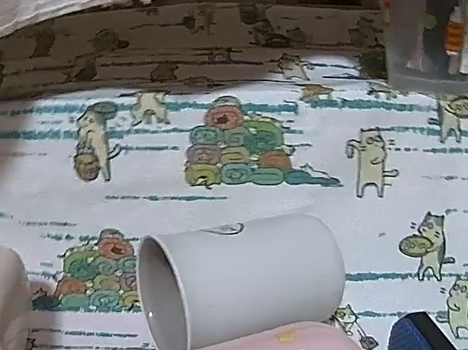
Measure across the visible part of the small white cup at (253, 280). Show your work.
True size ~ 13.1 cm
Edge pixels: (139, 298), (343, 266)
Size in pixels = sqrt((343 - 139)**2 + (298 - 266)**2) = 206 px
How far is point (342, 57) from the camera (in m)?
0.417
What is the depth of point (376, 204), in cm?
33.2
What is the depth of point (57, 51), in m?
0.453
